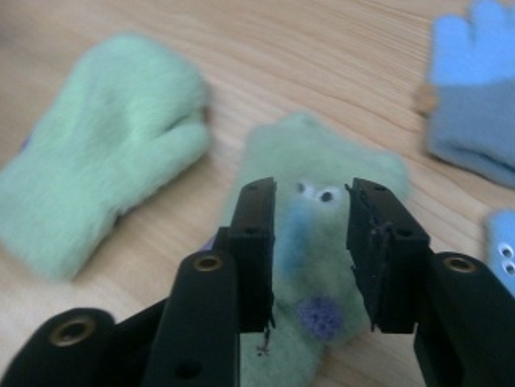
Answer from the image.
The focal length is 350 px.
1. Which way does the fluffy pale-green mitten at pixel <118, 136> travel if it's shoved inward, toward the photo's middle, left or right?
right
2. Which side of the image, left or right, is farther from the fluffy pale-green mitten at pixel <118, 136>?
right
